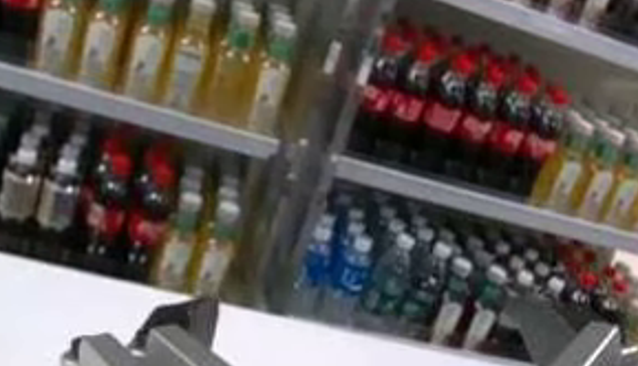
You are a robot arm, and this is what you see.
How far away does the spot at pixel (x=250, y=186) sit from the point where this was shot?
1.51 metres
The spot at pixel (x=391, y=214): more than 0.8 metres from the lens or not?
yes
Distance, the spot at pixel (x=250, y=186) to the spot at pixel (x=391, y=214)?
0.30 metres
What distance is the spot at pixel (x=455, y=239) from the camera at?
1.62 metres
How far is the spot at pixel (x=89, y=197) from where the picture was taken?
1.27 metres
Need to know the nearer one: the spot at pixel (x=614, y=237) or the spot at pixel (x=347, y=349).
the spot at pixel (x=347, y=349)
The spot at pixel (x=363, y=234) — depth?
1.46 metres
